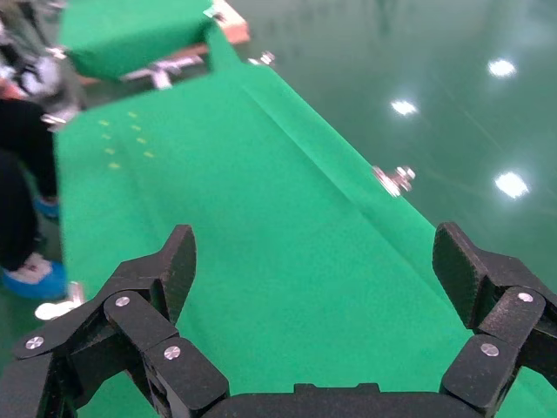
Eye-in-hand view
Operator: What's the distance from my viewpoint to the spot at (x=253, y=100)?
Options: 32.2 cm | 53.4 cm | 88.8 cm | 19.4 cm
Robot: 88.8 cm
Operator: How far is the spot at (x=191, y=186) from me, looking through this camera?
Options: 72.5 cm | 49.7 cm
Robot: 72.5 cm
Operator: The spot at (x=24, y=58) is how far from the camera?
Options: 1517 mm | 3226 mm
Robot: 1517 mm
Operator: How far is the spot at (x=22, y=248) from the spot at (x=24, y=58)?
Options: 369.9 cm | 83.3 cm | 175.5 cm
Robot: 83.3 cm
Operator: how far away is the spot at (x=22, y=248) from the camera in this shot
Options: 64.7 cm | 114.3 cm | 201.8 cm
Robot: 114.3 cm
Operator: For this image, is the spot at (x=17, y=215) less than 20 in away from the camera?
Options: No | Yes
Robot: No
